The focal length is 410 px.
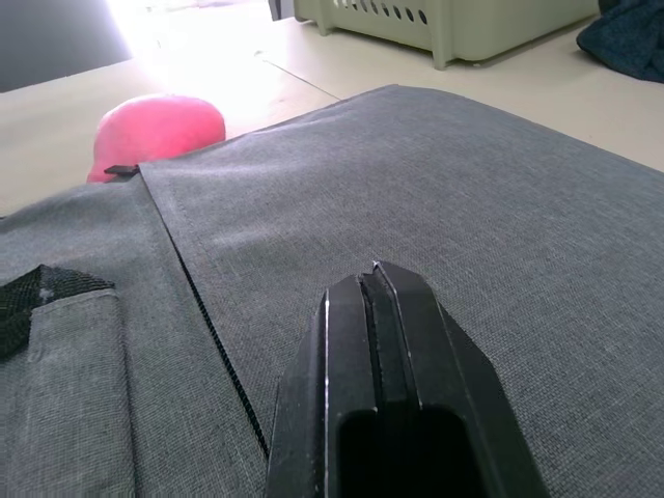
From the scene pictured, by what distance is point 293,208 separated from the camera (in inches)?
5.69

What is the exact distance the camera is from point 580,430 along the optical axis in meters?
0.079

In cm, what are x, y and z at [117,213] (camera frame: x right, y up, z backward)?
(-9.0, 1.4, -16.9)

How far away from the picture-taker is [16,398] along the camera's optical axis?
3.94 inches

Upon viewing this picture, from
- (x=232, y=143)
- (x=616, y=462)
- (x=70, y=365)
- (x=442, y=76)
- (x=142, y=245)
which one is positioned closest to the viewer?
(x=616, y=462)

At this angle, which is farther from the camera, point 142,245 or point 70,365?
point 142,245

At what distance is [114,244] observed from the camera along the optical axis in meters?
0.150

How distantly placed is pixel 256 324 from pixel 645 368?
9.0 centimetres

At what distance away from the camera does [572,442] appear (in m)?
0.077

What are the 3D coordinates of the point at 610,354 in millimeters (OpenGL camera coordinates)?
(63, -24, -90)

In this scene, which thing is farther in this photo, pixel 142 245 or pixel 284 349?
pixel 142 245

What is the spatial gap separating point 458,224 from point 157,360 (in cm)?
9.7

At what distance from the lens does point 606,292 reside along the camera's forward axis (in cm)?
10.4

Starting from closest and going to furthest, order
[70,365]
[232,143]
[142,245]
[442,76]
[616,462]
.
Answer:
[616,462], [70,365], [142,245], [232,143], [442,76]

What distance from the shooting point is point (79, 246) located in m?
0.156

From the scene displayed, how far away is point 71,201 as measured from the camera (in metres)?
0.178

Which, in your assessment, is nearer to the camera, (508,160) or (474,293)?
(474,293)

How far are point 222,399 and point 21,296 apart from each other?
0.086 metres

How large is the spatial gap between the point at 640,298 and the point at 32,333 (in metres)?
0.164

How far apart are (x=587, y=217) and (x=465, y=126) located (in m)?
0.081

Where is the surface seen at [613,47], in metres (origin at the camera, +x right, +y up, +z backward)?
(0.239, 0.168, -0.335)

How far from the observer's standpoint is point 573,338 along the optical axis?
0.093 metres

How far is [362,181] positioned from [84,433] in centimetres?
11.5
